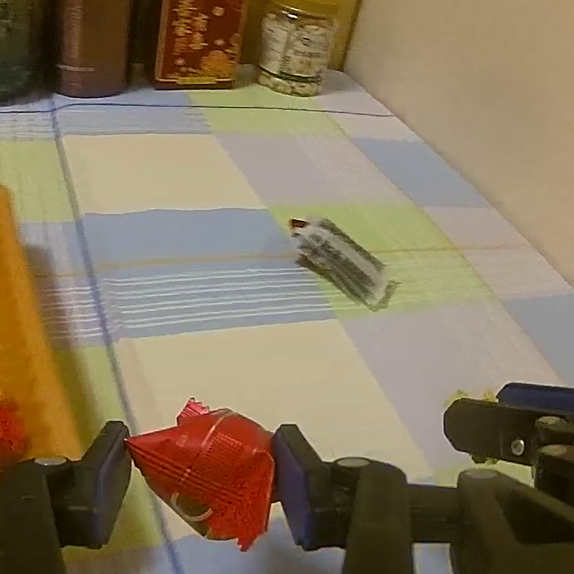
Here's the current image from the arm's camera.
Which of the two, the red box at [200, 27] or the black-and-white snack packet at [343, 261], is wider in reality? -> the red box
What horizontal direction, left or right, takes the black-and-white snack packet at [343, 261] to the red box at [200, 27] in this picture? -> left
Camera-relative depth: does the brown canister move closer or farther to get to the red snack packet at [212, 474]? -> closer
Judging by the image, which way, down or up, should the red box at [200, 27] go to reach the red snack packet at [212, 474]? -> down
Which 3D move takes the red snack packet at [212, 474] to the black-and-white snack packet at [343, 261], stated as camera left/right, up/down and forward/back distances? -> 107 millimeters right, 69 millimeters up, 310 millimeters forward
